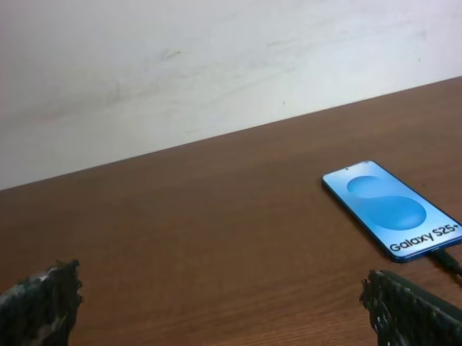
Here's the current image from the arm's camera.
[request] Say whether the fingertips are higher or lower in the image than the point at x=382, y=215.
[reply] Lower
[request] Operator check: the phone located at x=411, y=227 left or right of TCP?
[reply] Right
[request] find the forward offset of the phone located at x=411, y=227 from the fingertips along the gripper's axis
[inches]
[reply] 7.1 inches
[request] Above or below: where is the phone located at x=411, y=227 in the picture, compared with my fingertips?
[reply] Above
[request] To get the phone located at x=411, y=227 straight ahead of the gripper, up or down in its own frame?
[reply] Down
